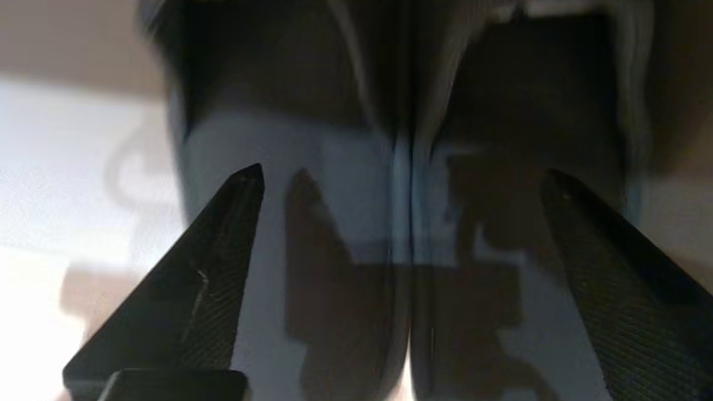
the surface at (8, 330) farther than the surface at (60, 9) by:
6.4 centimetres
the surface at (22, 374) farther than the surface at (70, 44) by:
6.1 centimetres
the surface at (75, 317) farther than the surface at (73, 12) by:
6.0 centimetres
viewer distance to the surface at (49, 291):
22.8 centimetres
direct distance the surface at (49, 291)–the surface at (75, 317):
2.0 centimetres
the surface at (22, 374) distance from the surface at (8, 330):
2.5 centimetres
